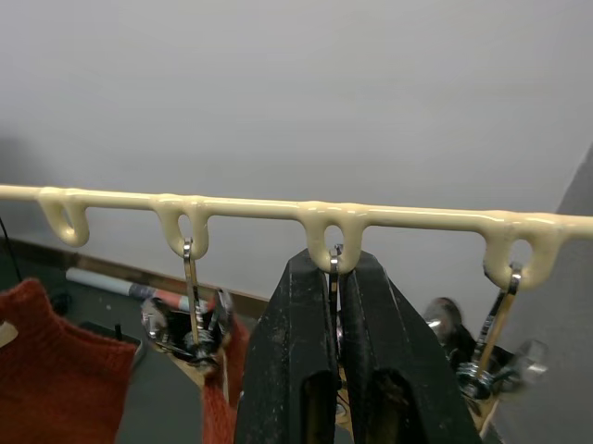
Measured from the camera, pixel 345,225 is 82 mm away.
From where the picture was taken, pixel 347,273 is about 84 mm away.
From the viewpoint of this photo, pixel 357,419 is 66 mm away.
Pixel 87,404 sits 160 mm from the camera.
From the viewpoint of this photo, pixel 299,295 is 75 mm away.
